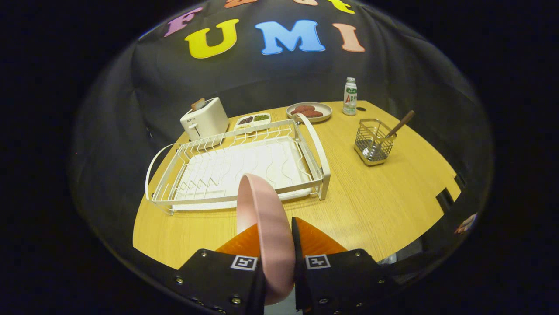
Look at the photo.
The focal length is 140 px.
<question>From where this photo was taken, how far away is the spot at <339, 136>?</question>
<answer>17.9 inches</answer>
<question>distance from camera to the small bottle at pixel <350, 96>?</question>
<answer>19.9 inches</answer>
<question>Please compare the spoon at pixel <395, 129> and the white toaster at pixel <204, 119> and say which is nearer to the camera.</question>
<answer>The spoon</answer>
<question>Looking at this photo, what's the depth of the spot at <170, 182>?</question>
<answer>15.2 inches</answer>
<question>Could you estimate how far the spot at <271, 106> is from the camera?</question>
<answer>30.5 inches</answer>
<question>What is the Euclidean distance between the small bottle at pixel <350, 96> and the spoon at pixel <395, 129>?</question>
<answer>13.1 inches</answer>
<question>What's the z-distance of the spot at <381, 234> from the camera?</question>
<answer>7.2 inches</answer>
